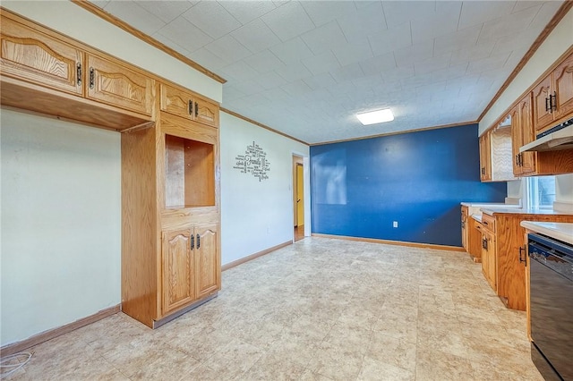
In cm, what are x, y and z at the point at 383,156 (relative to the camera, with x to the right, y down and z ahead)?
(214, -74, 516)

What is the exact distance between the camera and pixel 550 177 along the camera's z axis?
290cm

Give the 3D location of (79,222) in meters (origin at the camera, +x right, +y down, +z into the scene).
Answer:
(-1.83, 0.28, 2.08)

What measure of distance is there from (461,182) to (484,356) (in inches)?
145

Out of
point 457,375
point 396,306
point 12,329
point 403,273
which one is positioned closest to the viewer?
point 457,375

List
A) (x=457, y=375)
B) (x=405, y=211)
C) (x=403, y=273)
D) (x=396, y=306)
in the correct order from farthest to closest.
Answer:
(x=405, y=211)
(x=403, y=273)
(x=396, y=306)
(x=457, y=375)

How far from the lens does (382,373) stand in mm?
1493

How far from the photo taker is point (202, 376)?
1.49 meters

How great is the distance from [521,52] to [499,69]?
0.31 metres

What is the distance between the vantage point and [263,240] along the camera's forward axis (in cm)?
444

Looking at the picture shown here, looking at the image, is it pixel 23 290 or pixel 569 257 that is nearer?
pixel 569 257

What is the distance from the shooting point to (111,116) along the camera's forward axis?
1922 mm

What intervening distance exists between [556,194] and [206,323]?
3966 millimetres

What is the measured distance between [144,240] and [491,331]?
3.02 meters

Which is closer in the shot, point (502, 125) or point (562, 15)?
point (562, 15)

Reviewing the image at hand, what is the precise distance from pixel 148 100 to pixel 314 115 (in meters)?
2.53

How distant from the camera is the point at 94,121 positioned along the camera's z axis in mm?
2049

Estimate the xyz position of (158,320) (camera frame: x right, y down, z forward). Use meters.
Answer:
(-1.10, 1.13, 2.03)

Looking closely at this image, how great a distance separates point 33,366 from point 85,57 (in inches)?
84.2

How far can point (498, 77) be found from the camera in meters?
2.63

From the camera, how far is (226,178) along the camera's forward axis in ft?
12.0

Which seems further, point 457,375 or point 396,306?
point 396,306

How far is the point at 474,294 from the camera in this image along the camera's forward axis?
2.57m
